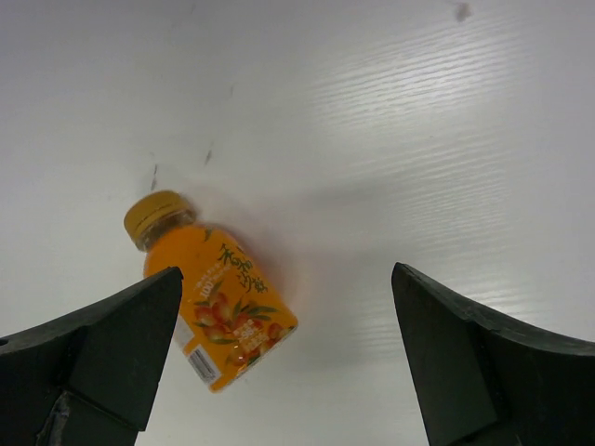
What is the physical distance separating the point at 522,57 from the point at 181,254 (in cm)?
21.9

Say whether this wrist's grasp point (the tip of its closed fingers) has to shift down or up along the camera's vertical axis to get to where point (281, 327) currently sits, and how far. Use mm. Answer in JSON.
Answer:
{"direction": "down", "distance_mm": 36}

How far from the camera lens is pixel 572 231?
21.5 cm

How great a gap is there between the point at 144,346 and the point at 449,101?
0.658 ft

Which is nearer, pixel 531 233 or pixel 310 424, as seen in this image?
pixel 531 233

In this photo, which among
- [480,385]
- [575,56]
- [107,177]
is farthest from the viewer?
[107,177]

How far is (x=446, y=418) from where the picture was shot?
0.316ft

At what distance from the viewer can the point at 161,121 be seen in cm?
24.4

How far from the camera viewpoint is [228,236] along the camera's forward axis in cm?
21.8

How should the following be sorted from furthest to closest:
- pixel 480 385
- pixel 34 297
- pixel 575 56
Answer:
pixel 34 297 > pixel 575 56 > pixel 480 385

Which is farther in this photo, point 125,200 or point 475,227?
point 125,200

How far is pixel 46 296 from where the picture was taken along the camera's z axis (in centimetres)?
28.9

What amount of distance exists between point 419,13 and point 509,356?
0.203 meters

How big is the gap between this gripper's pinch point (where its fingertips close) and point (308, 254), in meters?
0.097

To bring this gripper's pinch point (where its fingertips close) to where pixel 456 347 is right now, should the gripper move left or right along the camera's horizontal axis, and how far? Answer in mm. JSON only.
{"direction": "right", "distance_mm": 44}

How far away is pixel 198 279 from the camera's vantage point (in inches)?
7.83

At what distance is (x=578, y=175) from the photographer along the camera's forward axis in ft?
0.685

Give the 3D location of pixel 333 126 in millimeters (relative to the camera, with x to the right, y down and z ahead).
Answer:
(21, -61, 226)

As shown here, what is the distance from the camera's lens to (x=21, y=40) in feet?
0.815

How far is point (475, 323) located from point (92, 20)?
0.923 ft

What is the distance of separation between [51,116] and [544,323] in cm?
35.8

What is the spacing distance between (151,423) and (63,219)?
0.177 m

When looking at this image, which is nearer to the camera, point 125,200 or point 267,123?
point 267,123

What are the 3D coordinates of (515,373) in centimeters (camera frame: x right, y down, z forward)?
(3.9, 2.6, 6.5)

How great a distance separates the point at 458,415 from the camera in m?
0.088

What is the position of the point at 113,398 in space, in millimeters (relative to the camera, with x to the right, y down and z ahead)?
(-49, 45, 95)

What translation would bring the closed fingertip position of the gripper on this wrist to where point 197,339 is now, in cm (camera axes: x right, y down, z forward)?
(-4.8, 4.1, 4.4)
